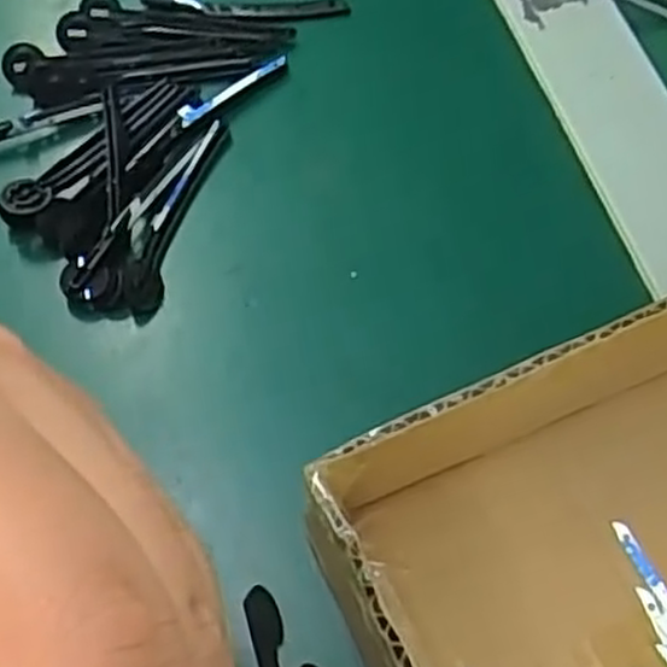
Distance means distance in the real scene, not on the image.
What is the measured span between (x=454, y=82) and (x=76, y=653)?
10.63 inches

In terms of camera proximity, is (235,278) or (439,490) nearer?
(439,490)

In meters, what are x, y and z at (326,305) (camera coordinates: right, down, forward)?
(-0.002, -0.008, 0.281)

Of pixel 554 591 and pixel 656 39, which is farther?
pixel 656 39

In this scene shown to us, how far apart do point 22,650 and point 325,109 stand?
25.5cm

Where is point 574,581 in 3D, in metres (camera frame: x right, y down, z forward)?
(0.062, 0.064, 0.238)

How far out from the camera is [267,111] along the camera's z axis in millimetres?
311

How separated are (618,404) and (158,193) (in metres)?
0.150

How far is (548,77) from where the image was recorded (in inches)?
12.76

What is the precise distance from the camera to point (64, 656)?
0.082m

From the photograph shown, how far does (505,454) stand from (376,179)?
0.103 m

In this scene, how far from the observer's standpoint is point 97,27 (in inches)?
12.38

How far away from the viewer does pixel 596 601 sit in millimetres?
235

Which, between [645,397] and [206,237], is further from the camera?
[206,237]

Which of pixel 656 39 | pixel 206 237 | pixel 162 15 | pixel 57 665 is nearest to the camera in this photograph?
pixel 57 665

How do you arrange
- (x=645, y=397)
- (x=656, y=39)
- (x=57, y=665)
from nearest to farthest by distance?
(x=57, y=665) → (x=645, y=397) → (x=656, y=39)

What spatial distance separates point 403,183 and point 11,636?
23.9cm

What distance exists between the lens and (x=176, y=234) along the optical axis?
0.285 meters

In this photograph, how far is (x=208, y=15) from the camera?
1.046ft

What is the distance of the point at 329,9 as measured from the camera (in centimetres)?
32.7

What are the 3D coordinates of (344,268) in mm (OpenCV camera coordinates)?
(3, -20, 285)

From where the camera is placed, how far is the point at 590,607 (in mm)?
235

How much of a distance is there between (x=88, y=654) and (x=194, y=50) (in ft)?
0.869
